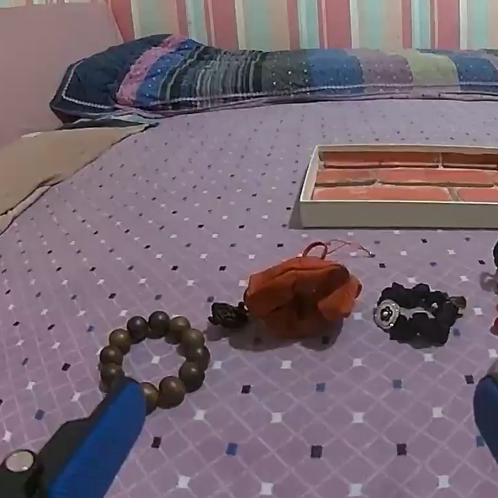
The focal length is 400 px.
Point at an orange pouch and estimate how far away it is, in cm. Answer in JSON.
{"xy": [302, 293], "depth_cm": 30.0}
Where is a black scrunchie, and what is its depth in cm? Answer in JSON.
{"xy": [417, 313], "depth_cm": 30.7}
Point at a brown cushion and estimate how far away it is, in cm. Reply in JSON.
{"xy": [6, 191], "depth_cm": 64.5}
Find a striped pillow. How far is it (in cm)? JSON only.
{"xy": [339, 77], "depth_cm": 120.6}
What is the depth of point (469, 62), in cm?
121.0
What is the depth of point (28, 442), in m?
0.224
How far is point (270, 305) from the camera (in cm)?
30.4
